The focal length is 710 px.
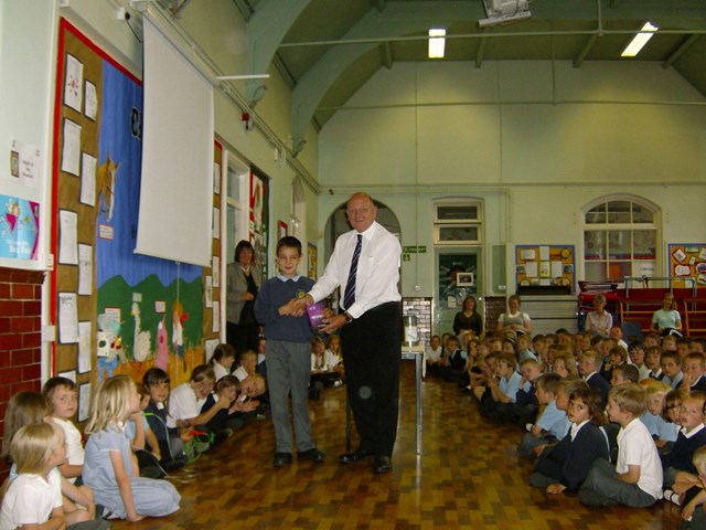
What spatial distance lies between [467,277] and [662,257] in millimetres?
3710

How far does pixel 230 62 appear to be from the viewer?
764 centimetres

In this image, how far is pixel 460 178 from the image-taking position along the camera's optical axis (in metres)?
13.9

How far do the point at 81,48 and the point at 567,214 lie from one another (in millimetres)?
11180

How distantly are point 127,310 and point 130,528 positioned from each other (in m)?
1.97

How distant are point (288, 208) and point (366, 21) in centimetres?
326

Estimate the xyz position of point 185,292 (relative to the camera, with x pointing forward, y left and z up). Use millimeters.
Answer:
(6059, 1423, -230)

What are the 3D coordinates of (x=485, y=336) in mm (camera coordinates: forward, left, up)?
(10820, -2022, -1082)

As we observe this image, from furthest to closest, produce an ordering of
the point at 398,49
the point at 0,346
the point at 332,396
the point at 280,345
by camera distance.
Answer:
the point at 398,49
the point at 332,396
the point at 280,345
the point at 0,346

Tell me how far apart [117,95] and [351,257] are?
1.91 metres

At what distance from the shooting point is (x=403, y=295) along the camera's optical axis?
1398cm

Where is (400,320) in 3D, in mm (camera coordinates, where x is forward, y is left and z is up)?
(4414, -298, -346)

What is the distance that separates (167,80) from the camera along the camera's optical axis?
5.27 metres

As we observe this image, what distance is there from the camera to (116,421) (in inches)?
128

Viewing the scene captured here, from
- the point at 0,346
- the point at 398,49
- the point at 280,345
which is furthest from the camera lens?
the point at 398,49

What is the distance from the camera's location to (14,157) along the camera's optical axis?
3434mm

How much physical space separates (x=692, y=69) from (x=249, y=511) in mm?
13089

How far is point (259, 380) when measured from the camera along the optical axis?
627cm

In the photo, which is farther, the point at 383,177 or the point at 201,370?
the point at 383,177

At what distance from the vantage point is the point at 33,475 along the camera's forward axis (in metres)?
2.62

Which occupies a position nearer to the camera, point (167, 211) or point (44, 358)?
point (44, 358)

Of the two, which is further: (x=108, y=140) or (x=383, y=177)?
(x=383, y=177)

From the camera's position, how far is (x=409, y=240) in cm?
1402
